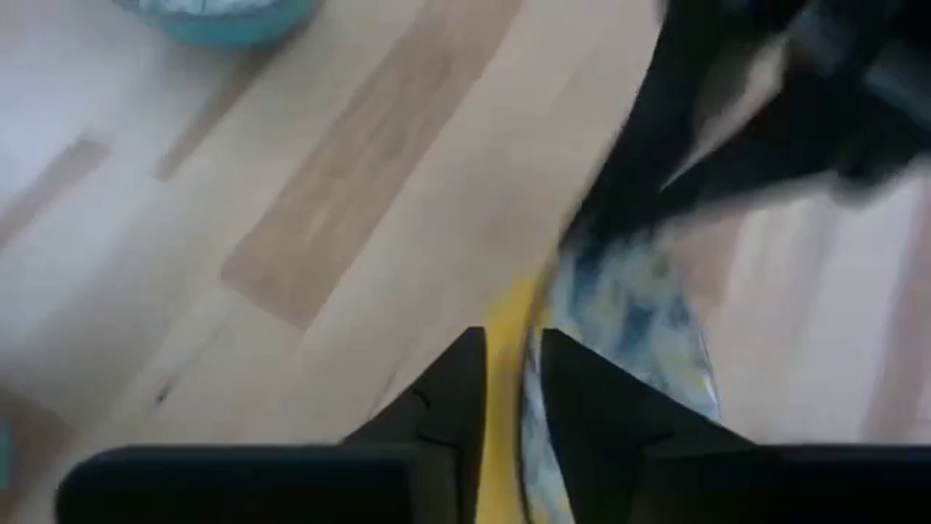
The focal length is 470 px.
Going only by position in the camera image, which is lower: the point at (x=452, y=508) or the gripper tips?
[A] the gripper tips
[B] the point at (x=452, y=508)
[B] the point at (x=452, y=508)
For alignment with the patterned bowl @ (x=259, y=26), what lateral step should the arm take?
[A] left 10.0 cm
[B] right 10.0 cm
[A] left 10.0 cm
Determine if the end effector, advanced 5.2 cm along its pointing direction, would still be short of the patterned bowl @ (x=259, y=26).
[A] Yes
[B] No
[A] Yes
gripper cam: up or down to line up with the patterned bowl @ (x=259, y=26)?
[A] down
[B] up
[B] up
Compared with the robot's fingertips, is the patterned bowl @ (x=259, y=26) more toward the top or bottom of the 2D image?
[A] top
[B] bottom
[A] top
